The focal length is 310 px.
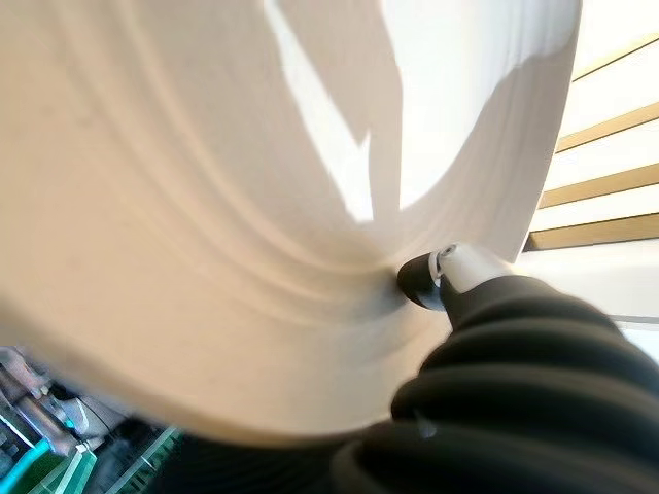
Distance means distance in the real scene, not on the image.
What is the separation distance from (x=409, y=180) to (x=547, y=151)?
5.5 cm

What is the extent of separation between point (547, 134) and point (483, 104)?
0.090 feet

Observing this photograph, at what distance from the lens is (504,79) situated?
11.8 centimetres

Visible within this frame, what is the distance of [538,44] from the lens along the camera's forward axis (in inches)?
4.55

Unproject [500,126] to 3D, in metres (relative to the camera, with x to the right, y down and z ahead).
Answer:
(0.069, -0.048, 0.121)

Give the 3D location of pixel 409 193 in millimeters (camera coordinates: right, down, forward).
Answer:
(33, -21, 118)

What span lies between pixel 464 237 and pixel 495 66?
0.209 feet

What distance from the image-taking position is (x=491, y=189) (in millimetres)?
122

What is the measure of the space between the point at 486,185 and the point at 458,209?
1.5 centimetres

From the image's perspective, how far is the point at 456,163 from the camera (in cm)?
12.2

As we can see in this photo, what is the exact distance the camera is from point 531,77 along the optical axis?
0.119m

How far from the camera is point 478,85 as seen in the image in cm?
11.7

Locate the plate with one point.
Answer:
(238, 205)

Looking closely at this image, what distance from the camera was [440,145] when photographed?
0.391ft

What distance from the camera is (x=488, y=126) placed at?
12.1cm
